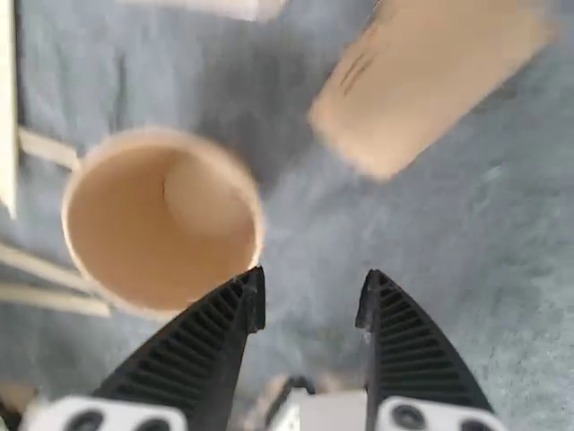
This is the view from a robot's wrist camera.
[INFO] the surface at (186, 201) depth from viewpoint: 9 inches
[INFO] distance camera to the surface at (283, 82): 8 inches
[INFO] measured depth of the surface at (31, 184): 9 inches
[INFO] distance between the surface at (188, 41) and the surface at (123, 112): 2 inches
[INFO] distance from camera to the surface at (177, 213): 9 inches
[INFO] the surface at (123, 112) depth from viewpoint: 9 inches
